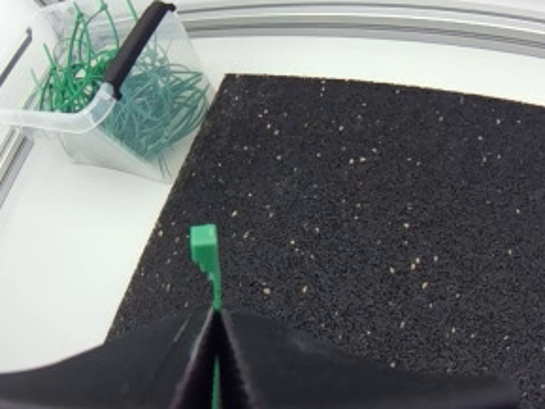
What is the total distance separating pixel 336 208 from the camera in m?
0.408

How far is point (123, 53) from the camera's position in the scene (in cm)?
35.3

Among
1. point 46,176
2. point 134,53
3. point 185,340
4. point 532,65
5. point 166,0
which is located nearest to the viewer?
point 185,340

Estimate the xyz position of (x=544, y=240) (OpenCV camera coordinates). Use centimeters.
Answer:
(24.3, 3.2, 32.6)

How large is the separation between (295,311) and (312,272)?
0.129ft

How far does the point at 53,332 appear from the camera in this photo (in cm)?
46.7

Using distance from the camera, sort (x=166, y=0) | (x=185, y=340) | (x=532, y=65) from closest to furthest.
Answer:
1. (x=185, y=340)
2. (x=166, y=0)
3. (x=532, y=65)

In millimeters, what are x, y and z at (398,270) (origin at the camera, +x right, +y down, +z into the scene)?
(112, 58, 363)

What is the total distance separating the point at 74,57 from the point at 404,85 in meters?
0.413

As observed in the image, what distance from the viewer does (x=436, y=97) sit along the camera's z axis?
42.2 cm

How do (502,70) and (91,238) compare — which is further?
(91,238)

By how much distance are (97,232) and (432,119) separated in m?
0.419

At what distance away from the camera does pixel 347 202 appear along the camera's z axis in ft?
1.334

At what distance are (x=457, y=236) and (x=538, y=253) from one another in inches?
3.11

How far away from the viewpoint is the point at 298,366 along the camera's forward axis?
57mm

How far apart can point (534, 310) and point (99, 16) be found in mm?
559

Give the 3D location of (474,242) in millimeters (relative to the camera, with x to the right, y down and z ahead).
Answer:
(179, 33, 349)

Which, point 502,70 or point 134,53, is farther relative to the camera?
point 502,70

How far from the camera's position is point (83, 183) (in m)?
0.563

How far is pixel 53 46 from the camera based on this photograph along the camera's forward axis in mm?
545

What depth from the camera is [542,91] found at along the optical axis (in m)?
0.395

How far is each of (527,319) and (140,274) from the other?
387mm
